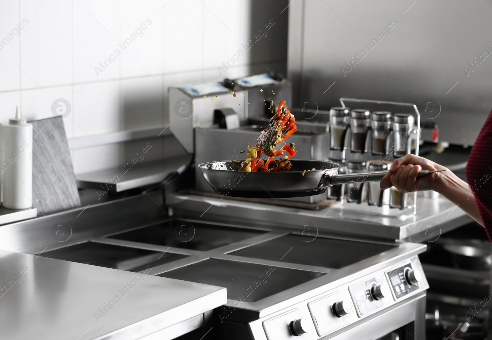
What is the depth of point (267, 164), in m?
2.890
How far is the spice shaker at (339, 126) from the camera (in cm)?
352.0
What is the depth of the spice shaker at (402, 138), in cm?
342.4
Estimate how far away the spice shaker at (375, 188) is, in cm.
344.9
